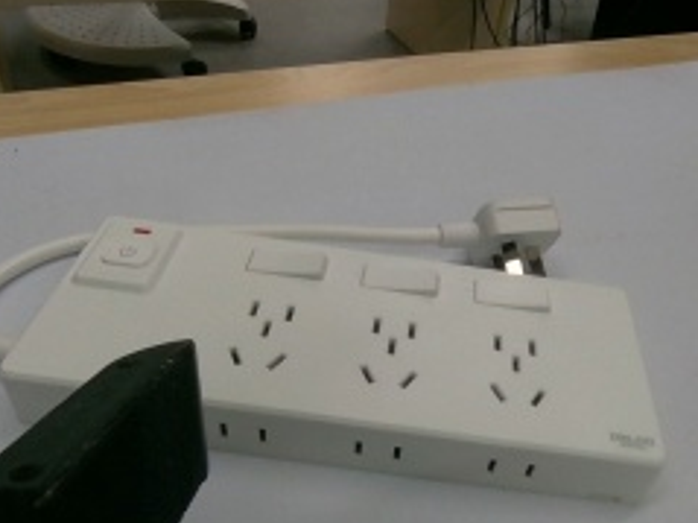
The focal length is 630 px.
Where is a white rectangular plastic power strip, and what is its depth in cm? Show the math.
Location: (398, 366)
Endpoints: (38, 313), (648, 402)
Size in the image = √((648 - 38)² + (402 - 313)²) = 616 px
True size ≈ 20.9 cm
Depth = focal length × true size / size in the image = 630 × 20.9 / 616 = 21.4 cm
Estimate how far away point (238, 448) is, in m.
0.208
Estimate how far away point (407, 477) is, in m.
0.212
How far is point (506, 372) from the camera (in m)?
0.219
